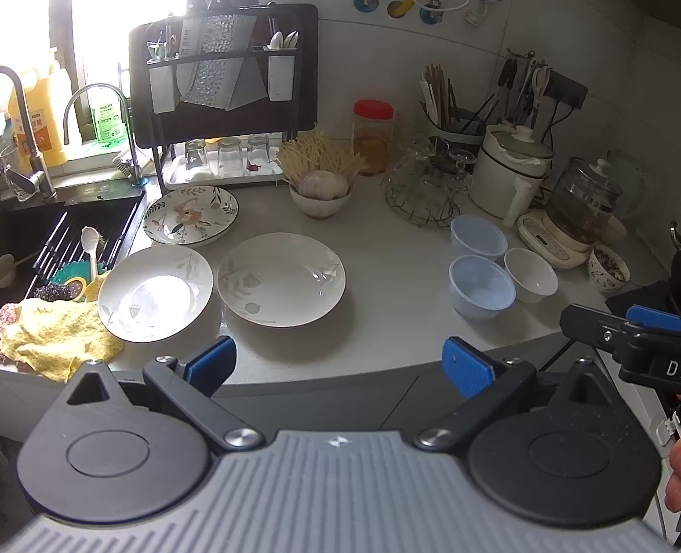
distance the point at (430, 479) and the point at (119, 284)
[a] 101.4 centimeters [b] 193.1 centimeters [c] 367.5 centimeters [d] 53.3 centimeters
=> d
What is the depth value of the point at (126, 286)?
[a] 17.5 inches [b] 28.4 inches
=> a
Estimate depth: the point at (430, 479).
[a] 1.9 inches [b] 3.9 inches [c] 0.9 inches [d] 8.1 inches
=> a
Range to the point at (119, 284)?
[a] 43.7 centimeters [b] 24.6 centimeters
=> a
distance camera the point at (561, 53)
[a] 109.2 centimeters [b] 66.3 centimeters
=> b
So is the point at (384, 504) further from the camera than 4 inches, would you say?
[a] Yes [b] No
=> b
